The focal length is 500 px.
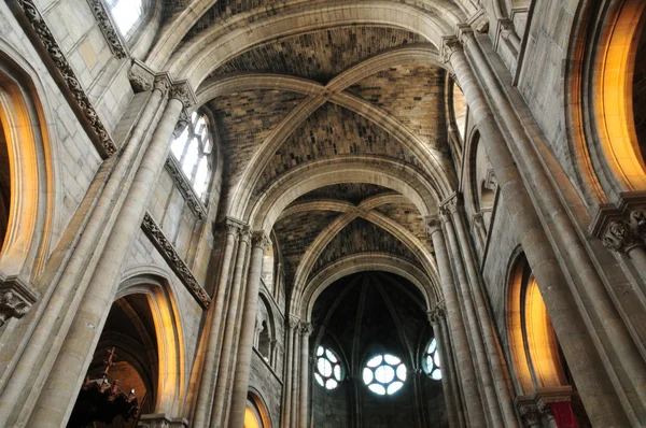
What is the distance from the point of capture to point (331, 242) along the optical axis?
773 inches

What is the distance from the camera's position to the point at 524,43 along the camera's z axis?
6.66 m

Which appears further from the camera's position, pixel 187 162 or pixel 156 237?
pixel 187 162

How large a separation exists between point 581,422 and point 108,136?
377 inches

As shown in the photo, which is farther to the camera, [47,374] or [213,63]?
[213,63]

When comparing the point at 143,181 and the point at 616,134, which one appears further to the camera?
the point at 143,181

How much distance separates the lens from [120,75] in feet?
29.1

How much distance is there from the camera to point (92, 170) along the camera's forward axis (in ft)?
24.4

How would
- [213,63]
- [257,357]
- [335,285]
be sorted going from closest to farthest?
[213,63] < [257,357] < [335,285]

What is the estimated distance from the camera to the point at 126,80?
9.12 meters

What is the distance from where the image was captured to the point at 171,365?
9773 millimetres

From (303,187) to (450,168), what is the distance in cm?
468

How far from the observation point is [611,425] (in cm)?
437

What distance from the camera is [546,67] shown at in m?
6.18

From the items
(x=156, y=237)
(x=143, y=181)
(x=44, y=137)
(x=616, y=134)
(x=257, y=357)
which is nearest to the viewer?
(x=616, y=134)

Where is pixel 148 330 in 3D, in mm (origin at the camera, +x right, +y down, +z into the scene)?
(-3889, 2597, 11016)

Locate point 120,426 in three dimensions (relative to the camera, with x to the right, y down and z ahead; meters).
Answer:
(-5.26, 5.51, 12.84)

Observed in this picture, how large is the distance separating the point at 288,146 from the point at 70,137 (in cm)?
864

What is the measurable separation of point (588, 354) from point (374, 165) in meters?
11.2

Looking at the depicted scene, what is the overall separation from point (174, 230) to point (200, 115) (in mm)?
4199

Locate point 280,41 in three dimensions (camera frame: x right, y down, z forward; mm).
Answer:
(-1074, -4362, 12508)

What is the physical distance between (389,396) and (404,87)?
1404 cm

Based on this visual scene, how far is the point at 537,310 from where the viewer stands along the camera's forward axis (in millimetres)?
8867
